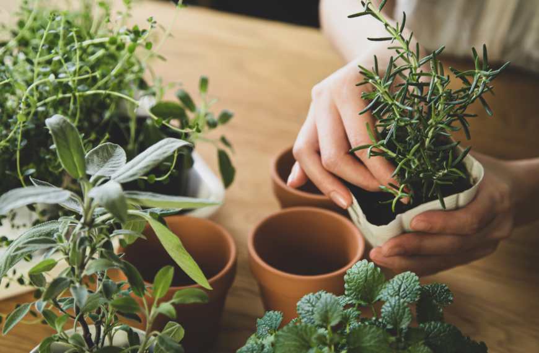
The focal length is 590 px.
How distant is the terracotta pot near (209, 261) from the white planter near (406, 217)? Roughly is fine. Tell me briefly.
16 centimetres
How distant is the point at (298, 178) from the point at (111, 192)? Roughly is fine. Tell me briefly.
23 centimetres
How distant is the point at (495, 299) from the point at (528, 211)? Roughly is fine. Tell me briefly.
11 centimetres
What is the depth value of the white planter near (406, 217)? Roughly is fine. Tell me briefly.
About 42 centimetres.
Does the terracotta pot near (209, 261) sit beyond the 100 centimetres mark from the camera? Return a boolean.
false
Is the point at (111, 192) or is the point at (495, 299) the farther one from the camera? Answer in a sentence.
It would be the point at (495, 299).
